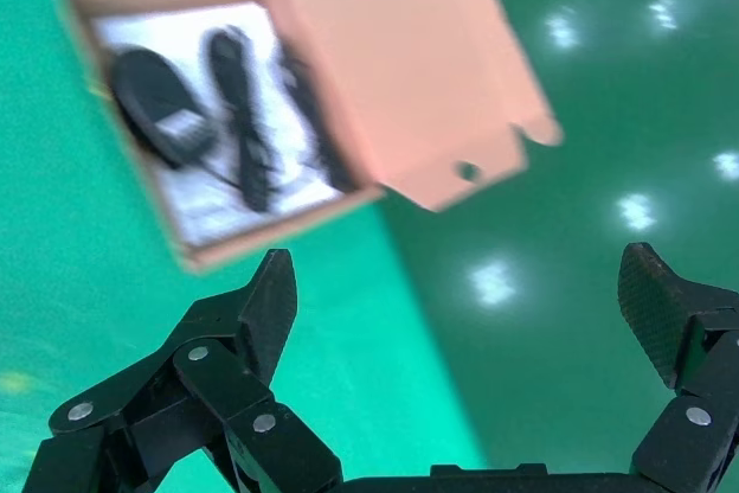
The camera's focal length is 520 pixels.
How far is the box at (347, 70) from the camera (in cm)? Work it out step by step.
Physical size ≈ 41.0 cm
Edge pixels: (116, 127), (511, 30)
Size in the image = √((511 - 116)² + (127 - 30)²) = 407 px
Distance from the camera = focal length × physical size / size in the image = 520 × 41.0 / 407 = 52.4 cm
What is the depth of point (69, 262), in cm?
40.0
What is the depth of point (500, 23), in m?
0.578
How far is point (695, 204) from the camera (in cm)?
74.1
